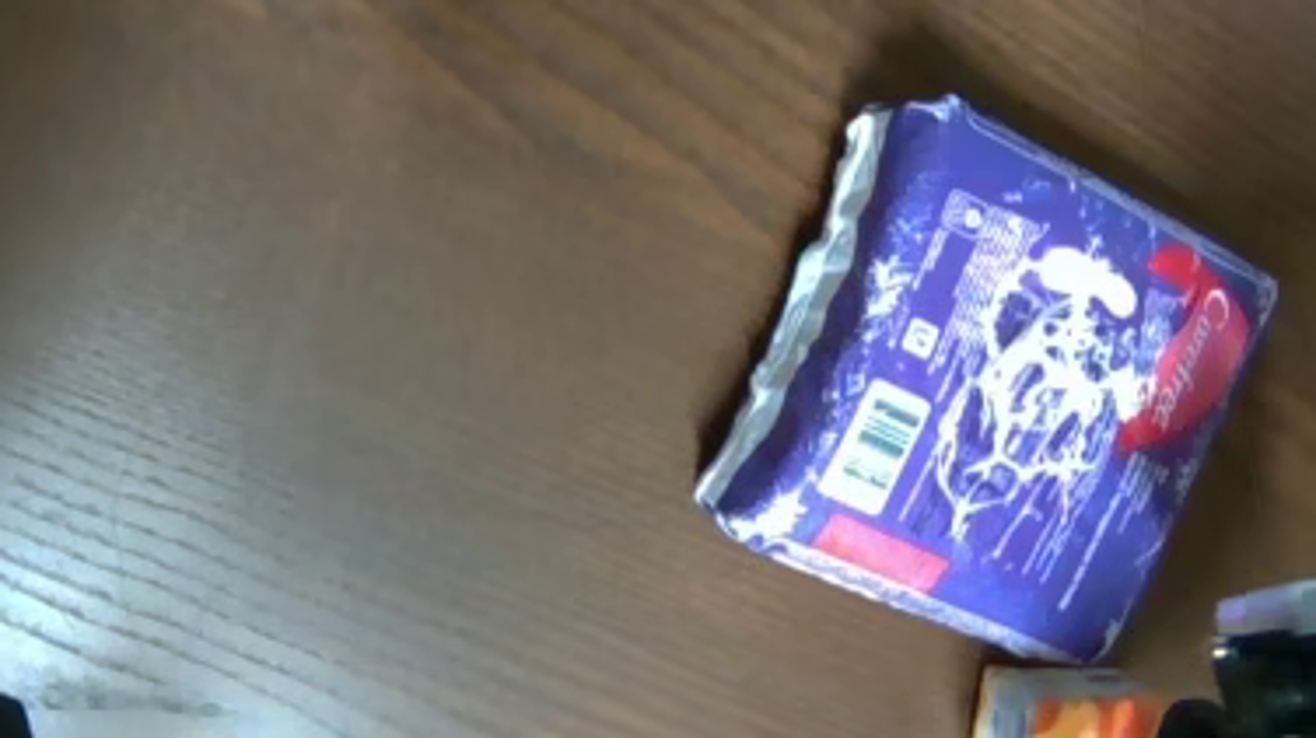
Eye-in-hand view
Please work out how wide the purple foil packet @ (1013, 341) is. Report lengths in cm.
12.3cm
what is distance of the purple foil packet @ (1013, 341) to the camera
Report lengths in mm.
300mm
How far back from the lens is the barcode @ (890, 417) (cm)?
29.6cm
